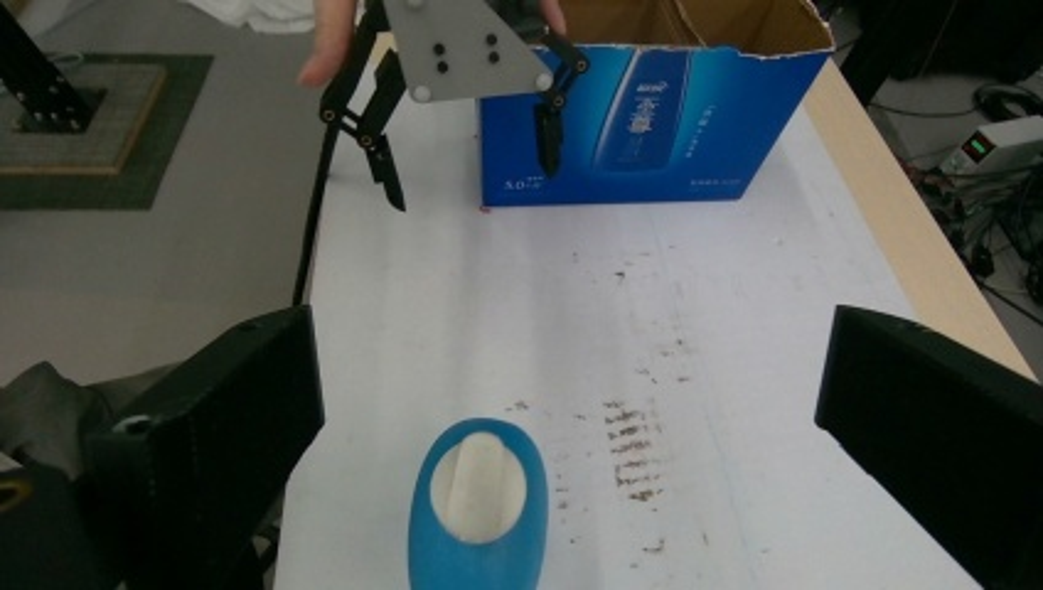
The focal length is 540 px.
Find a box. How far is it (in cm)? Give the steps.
Location: (653, 116)
Edges: (480, 103), (795, 103)
Apparent size = 795 - 480 = 315 px
True size ≈ 23.8 cm
Distance = focal length × true size / apparent size = 540 × 23.8 / 315 = 40.8 cm
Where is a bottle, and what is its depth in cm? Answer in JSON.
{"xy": [478, 510], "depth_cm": 17.2}
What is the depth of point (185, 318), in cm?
115.6
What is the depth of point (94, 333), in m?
1.131
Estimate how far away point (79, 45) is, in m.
1.550
